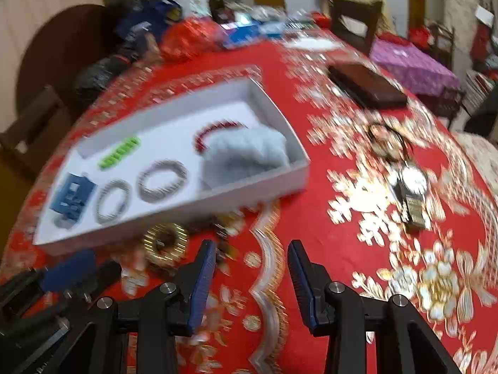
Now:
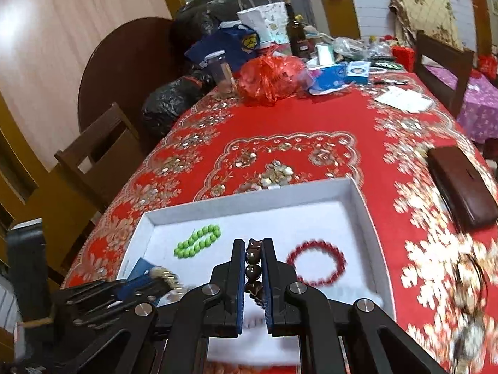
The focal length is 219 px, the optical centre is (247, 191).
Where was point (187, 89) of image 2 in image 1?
[116, 65]
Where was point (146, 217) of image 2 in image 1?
[75, 151]
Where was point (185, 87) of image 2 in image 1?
[114, 64]
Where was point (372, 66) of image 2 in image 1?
[287, 26]
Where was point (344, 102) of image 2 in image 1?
[255, 50]
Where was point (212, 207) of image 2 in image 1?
[133, 124]
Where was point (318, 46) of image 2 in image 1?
[236, 13]
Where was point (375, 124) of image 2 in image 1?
[282, 59]
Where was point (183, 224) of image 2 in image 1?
[108, 147]
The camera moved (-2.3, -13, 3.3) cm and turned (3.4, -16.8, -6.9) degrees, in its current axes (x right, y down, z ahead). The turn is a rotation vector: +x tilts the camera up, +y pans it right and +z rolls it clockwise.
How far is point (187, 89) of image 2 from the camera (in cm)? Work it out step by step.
In image 1: (116, 65)
Lens distortion: too large to triangulate
Estimated depth ≈ 91.0 cm
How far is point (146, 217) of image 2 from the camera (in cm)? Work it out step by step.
In image 1: (75, 151)
Lens distortion: too large to triangulate
Estimated depth ≈ 34.7 cm
